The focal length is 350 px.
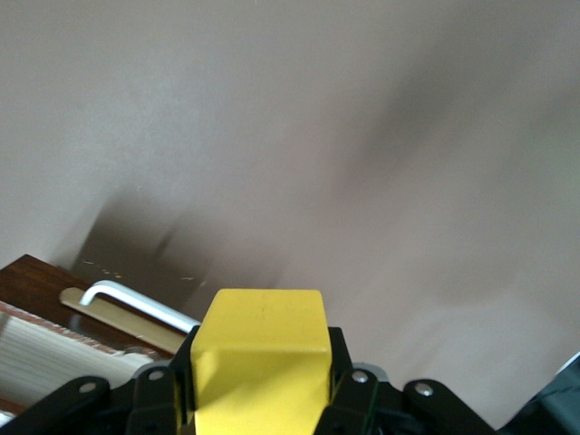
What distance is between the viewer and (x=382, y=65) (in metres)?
0.45

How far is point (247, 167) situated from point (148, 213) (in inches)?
6.14

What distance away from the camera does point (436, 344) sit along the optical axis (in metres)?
0.61

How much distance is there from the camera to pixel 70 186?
0.47 m

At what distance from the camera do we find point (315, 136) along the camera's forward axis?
47.5 cm

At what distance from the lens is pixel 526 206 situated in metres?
0.54

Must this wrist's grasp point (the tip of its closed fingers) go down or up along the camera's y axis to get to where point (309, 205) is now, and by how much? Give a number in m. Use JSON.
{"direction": "up", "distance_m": 0.079}

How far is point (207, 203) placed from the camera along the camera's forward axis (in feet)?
1.62

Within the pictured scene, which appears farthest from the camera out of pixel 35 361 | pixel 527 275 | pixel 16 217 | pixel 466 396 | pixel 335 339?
pixel 466 396

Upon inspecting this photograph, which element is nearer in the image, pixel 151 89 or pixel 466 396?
pixel 151 89

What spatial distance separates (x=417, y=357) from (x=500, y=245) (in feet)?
0.79

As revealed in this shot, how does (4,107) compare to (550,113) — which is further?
(550,113)

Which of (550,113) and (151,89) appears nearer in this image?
(151,89)

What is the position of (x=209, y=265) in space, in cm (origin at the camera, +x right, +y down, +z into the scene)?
(-12.4, 6.9, 52.6)

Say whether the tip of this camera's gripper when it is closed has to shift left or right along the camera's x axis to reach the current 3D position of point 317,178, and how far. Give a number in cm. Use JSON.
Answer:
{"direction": "right", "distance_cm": 4.6}

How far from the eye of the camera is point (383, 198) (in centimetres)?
51.2

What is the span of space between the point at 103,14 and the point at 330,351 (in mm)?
468

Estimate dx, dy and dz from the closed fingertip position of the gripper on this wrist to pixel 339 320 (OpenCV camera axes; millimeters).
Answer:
(88, 107, 413)

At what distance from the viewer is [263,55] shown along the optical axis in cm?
43.7

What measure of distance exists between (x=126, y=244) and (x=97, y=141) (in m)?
0.15

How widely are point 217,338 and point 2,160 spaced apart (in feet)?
1.61

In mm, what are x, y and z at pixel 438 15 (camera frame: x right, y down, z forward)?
(183, -255, 436)

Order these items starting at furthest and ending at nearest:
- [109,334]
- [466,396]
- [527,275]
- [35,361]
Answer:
[466,396], [527,275], [35,361], [109,334]

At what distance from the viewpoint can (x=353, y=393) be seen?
106 millimetres

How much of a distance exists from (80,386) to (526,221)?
61.7 cm

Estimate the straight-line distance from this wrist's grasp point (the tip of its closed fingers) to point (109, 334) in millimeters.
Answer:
263

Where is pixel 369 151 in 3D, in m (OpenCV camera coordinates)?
(0.107, -0.093, 0.488)
